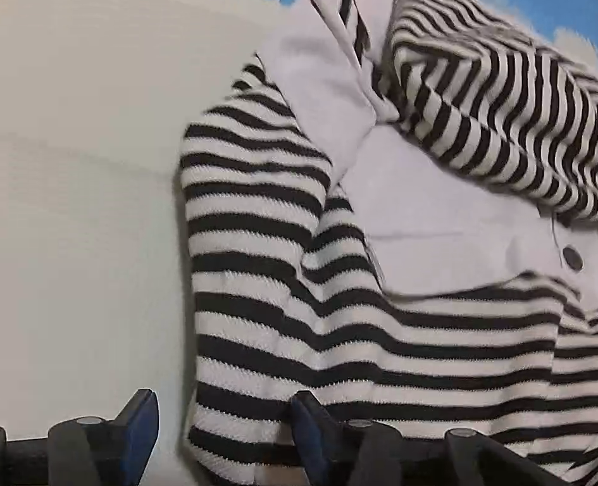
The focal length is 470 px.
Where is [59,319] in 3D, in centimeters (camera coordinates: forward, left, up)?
(16.9, 9.5, -3.0)

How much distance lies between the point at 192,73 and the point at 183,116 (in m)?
0.036

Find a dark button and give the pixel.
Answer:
[573,258]

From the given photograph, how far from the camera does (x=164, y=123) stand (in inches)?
9.02

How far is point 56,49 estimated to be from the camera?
23.1cm

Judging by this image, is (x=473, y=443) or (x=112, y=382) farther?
(x=112, y=382)

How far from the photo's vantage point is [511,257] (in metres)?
0.247

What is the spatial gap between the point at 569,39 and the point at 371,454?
0.660m

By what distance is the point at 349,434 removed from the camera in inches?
3.97

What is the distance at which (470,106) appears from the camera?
284 millimetres

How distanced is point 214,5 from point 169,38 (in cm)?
5.2

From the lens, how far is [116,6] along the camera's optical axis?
261 mm

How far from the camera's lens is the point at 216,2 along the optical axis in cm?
29.1

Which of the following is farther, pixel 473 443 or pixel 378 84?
pixel 378 84

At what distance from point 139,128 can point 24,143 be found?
59mm

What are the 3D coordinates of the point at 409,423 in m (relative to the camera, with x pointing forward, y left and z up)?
(0.181, -0.047, -0.073)

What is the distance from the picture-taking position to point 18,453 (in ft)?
0.248

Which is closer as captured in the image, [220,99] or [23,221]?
[23,221]
